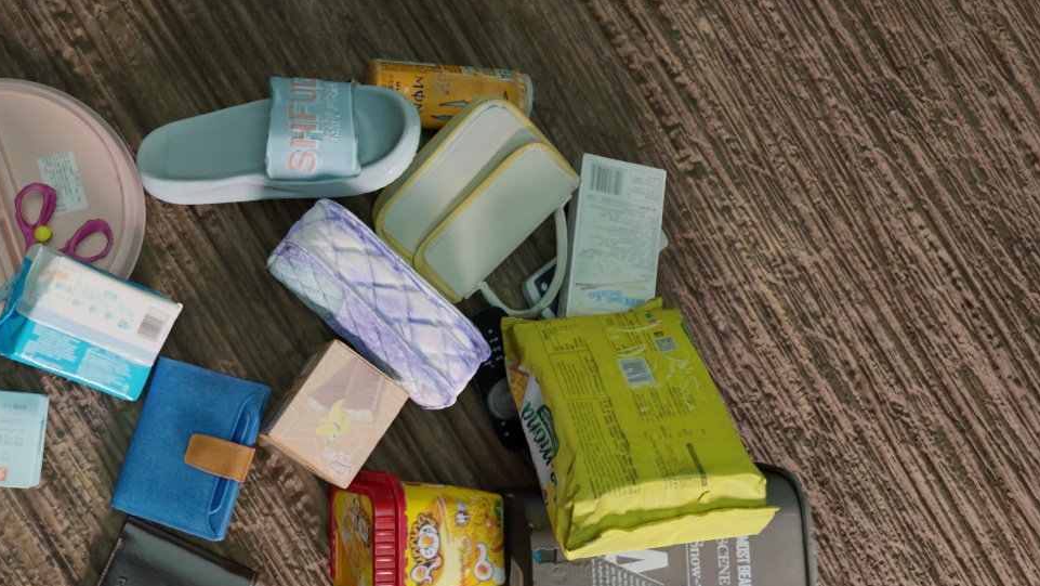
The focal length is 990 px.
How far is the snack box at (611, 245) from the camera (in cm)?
90.8
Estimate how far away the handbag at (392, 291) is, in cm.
82.4
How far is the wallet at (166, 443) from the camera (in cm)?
81.6
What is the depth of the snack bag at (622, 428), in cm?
78.2
